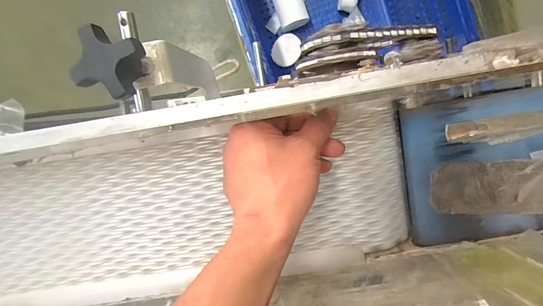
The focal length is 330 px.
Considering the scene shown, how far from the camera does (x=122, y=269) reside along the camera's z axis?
1.114 ft

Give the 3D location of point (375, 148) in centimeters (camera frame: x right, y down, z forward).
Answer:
(10.3, -0.5, 32.3)

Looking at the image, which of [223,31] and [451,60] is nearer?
[451,60]

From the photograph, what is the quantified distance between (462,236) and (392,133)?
0.126 meters

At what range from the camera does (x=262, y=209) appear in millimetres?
216

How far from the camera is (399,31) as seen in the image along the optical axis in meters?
0.346

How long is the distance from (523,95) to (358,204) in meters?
0.190

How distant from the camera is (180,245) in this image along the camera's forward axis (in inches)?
13.08

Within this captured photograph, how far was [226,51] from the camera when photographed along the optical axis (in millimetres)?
1099

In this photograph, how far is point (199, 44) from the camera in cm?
113.0

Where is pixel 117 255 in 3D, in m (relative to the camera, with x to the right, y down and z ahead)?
(-0.158, 0.106, 0.335)

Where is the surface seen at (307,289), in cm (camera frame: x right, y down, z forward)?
(3.1, 11.6, 27.8)

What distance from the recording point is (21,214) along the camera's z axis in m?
0.332

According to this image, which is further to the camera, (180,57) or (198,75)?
(198,75)

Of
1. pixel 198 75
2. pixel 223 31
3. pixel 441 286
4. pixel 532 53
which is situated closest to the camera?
pixel 532 53

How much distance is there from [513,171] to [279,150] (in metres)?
0.192

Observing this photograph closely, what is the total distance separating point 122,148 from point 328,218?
0.706 feet

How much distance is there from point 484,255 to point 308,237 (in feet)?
0.502

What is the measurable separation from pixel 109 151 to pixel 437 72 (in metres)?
0.291

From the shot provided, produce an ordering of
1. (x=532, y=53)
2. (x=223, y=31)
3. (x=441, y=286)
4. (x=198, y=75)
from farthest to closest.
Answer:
(x=223, y=31)
(x=198, y=75)
(x=441, y=286)
(x=532, y=53)

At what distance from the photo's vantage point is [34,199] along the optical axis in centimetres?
32.6

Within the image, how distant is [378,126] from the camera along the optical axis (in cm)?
32.1

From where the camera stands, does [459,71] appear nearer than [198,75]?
Yes
